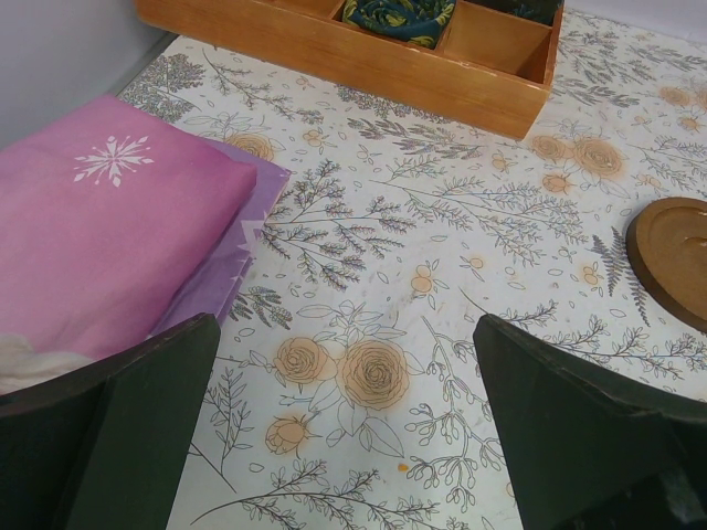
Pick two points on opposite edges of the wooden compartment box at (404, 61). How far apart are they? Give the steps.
Actual span ~ 28.0 cm
Endpoints: (211, 43), (553, 75)
Apparent span = sqrt((553 - 211)**2 + (75 - 43)**2) = 343 px
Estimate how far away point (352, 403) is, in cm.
22.5
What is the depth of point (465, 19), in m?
0.366
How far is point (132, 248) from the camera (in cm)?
20.8
